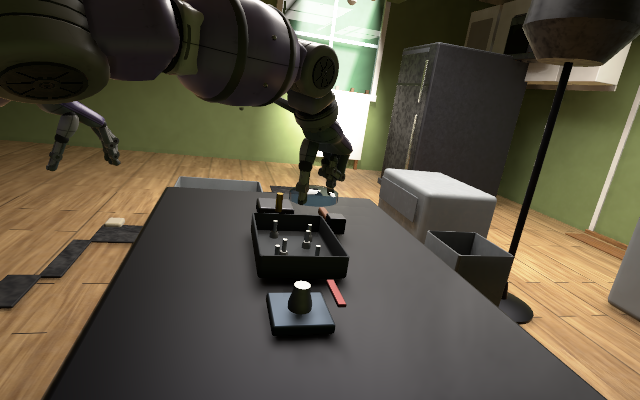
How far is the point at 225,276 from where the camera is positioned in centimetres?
84.9

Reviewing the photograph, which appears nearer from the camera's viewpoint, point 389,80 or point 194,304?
point 194,304

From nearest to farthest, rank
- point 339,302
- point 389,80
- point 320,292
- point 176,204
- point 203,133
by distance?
point 339,302 → point 320,292 → point 176,204 → point 203,133 → point 389,80

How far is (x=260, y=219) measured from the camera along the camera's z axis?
3.685 ft

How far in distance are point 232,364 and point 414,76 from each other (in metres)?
4.804

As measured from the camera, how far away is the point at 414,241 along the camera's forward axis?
1.226 meters

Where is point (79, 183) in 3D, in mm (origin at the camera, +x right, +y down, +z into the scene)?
(-2474, -170, 3793)

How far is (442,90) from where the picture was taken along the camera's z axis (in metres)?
4.473

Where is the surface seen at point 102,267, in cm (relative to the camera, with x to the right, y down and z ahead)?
(-135.3, 42.0, 229.3)

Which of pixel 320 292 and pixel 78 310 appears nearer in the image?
pixel 320 292

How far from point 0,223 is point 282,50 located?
10.721ft

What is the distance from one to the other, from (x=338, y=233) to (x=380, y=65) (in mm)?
5378

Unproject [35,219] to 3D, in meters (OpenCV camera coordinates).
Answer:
(-2.185, 0.150, 2.832)

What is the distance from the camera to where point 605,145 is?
4.348m

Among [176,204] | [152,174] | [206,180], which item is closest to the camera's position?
[176,204]

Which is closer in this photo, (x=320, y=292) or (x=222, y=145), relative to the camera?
(x=320, y=292)

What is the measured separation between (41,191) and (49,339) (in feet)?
7.723

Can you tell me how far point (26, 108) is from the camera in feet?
16.834

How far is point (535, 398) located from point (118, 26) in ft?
2.487

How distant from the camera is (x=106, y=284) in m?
2.123

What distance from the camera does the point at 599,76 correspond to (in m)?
3.776

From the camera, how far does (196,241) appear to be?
1008 millimetres

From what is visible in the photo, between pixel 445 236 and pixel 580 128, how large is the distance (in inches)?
144.13
